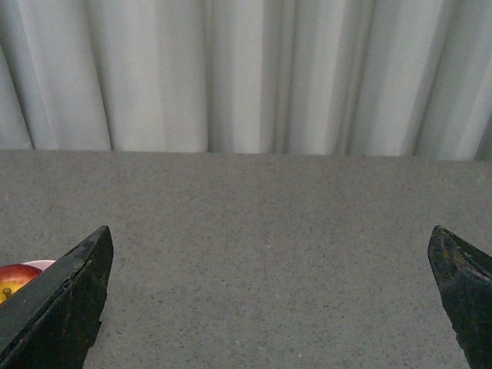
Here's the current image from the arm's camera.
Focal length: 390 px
end effector lateral offset to the apple at (1, 283) = left: 21.8 centimeters
end effector to the apple at (1, 283) axial = 16.4 centimeters
